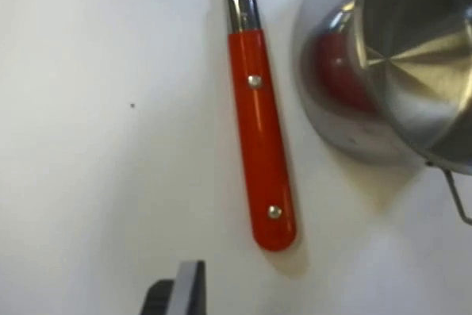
**Question:** How long is the red handle from one end to the other?
[1] 0.18 metres
[2] 0.38 metres
[3] 0.09 metres
[4] 0.81 metres
**Answer:** 3

**Question:** Checking: how far is the red handle from my camera right now?
[1] 0.22 metres
[2] 0.95 metres
[3] 0.46 metres
**Answer:** 1

